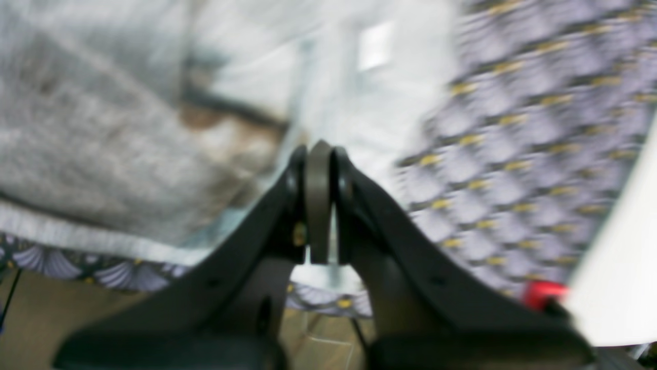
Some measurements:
The red clip sits toward which compass direction, west or east, if this photo was taken with the camera level and looking north? -> East.
With the camera held level facing south, which way from centre lies the red clip, west or east? -> West.
